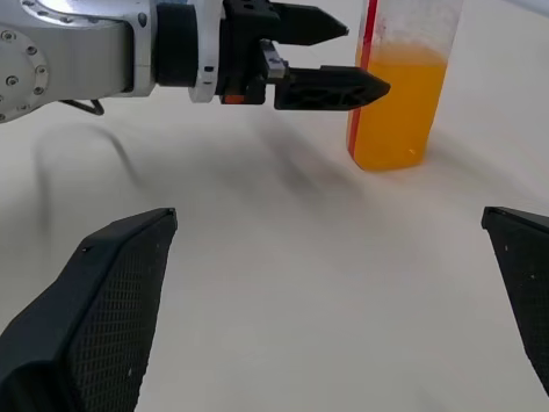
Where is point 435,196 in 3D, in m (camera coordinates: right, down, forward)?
(0.117, -0.007, 0.330)

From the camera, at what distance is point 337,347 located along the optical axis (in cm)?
23.5

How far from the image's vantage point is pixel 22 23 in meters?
0.22

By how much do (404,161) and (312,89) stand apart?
10.7 cm

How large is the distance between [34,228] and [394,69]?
0.25 meters

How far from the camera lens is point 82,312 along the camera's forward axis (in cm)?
6.3

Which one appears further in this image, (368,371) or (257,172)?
(257,172)

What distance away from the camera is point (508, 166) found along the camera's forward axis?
35.6 centimetres

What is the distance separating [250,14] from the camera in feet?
0.82

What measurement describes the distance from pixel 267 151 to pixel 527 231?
0.29m

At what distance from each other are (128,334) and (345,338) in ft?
0.59

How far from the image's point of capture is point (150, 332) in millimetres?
89

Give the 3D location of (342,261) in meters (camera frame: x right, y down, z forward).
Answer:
(0.042, 0.034, 0.280)

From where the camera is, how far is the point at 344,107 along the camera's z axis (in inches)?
11.31

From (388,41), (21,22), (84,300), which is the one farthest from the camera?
(388,41)

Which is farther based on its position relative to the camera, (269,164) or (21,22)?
(269,164)

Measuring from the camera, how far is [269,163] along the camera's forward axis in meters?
0.35

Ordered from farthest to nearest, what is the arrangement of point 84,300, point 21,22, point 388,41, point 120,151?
1. point 120,151
2. point 388,41
3. point 21,22
4. point 84,300

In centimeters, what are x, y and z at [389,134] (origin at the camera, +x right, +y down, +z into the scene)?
(8.1, -5.1, 31.7)

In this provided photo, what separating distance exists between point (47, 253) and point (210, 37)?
0.16m

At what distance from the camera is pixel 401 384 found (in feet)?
0.73

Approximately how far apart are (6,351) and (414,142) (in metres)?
0.30
